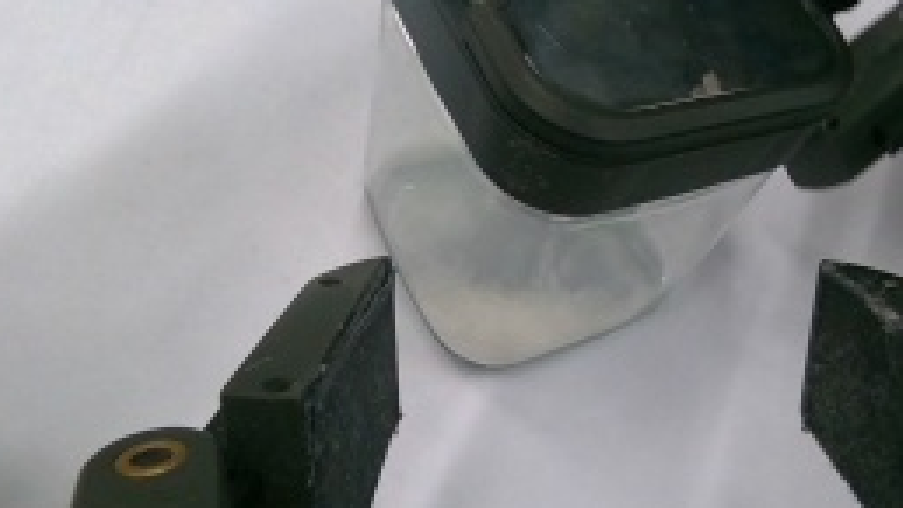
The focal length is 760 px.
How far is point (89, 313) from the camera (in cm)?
17.0
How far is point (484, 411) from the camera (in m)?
0.18
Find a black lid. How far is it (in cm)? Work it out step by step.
Pixel: (645, 50)
Endpoints: (418, 49), (845, 49)
Apparent size = 845 - 418 = 427 px
Actual size: about 8.0 cm
Distance = focal length * actual size / apparent size = 760 * 8.0 / 427 = 14.2 cm
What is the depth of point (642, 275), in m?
0.18
